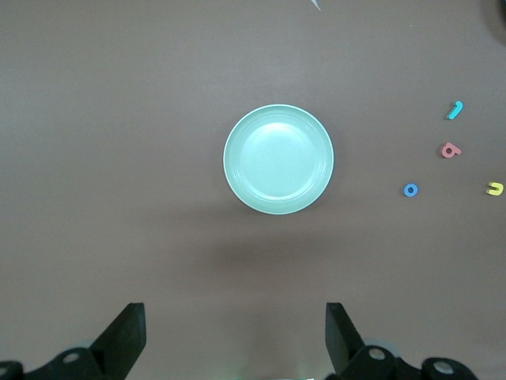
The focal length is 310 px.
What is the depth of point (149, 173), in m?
0.583
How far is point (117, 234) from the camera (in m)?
0.606
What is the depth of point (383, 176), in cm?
57.5
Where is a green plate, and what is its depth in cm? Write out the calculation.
Location: (278, 154)
Endpoints: (278, 104), (278, 214)
Size in pixels = 214 - 104 = 110 px
Physical size ≈ 19.6 cm
Distance = focal length * physical size / size in pixels = 310 * 19.6 / 110 = 55.2 cm
